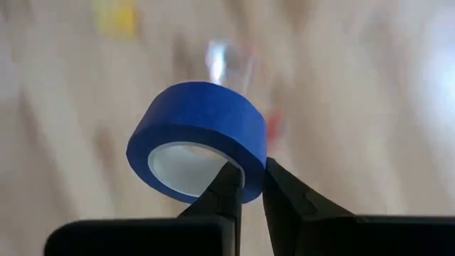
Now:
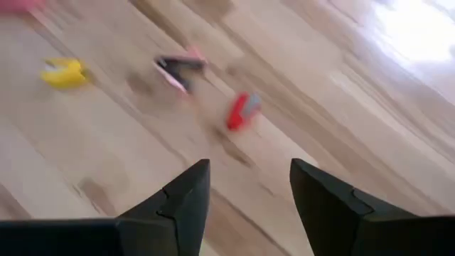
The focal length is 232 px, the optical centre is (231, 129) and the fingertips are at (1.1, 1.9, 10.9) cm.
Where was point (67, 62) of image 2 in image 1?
[124, 4]
